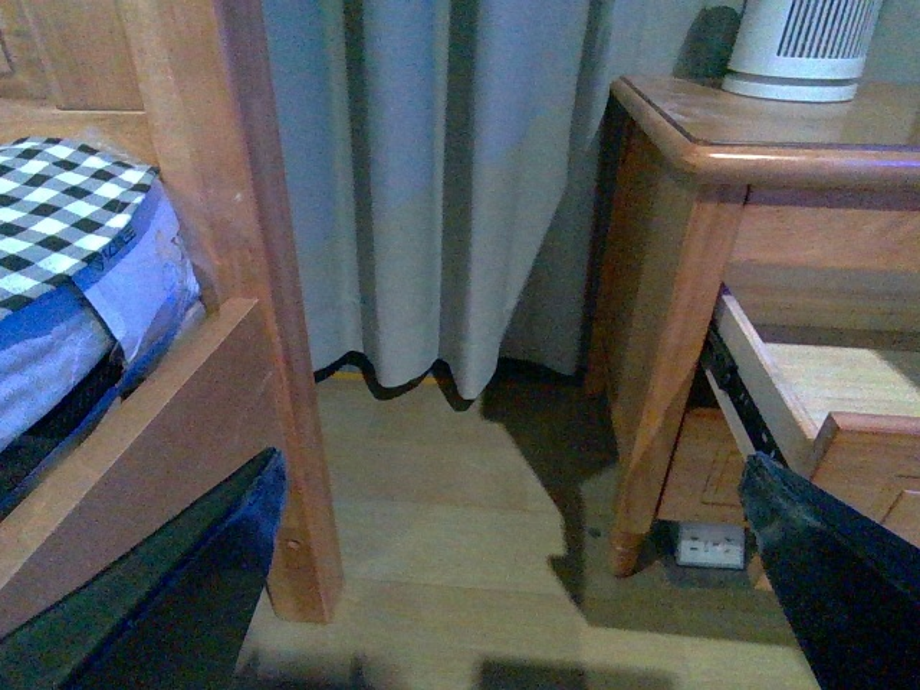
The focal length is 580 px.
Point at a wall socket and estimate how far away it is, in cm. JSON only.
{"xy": [710, 545], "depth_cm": 68.5}
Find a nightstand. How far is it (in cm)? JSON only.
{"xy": [676, 288], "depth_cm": 46.2}
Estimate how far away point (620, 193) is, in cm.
73.5
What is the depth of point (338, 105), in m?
0.716
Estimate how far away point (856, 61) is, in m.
0.561
